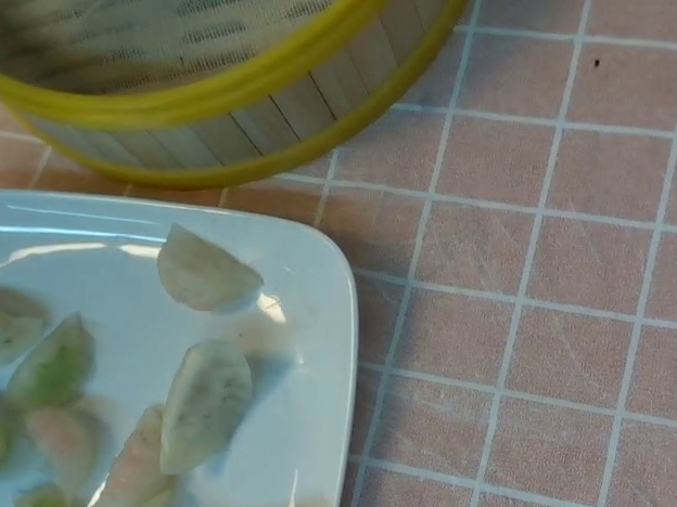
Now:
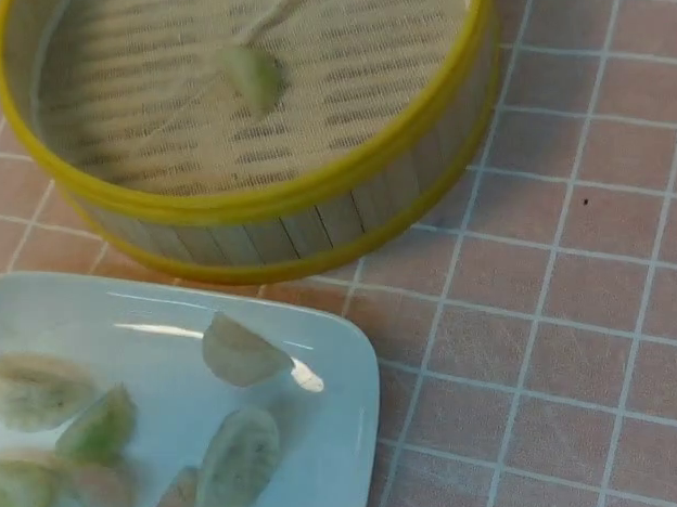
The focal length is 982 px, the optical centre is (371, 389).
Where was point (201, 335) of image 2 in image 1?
[156, 254]
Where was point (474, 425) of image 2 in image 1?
[470, 342]
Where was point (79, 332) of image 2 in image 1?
[25, 254]
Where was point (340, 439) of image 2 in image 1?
[318, 366]
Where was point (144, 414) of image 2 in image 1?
[102, 346]
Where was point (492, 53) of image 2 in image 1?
out of view
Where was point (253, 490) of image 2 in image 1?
[225, 428]
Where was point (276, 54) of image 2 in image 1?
out of view
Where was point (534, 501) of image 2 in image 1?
[540, 428]
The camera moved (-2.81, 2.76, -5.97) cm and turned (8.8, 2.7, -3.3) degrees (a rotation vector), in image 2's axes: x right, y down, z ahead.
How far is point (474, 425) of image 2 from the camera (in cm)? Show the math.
Match in image 1: (470, 342)
Lens distortion: small
Without the rotation = (470, 342) rotated by (-8.8, -2.7, 3.3) degrees = (422, 498)
Disparity in y = 498 - 425 = 73 px
Pixels from centre = 498 - 389 = 109 px
Depth = (focal length × move down - pixels from centre × move ahead) / disparity = (982 × 2.76 - 109 × (-5.97)) / 73 = (2710.32 - (-650.73)) / 73 = 3361.05 / 73 = 46.0 cm
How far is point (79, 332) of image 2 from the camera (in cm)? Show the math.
Match in image 1: (25, 254)
Lens distortion: small
Without the rotation = (25, 254) rotated by (-8.8, -2.7, 3.3) degrees = (-20, 383)
Disparity in x = -20 - 79 = -99 px
Pixels from centre = -20 - 371 = -391 px
Depth = (focal length × move right - pixels from centre × move ahead) / disparity = (982 × (-2.81) - (-391) × (-5.97)) / (-99) = (-2759.42 - 2334.27) / (-99) = -5093.69 / (-99) = 51.5 cm
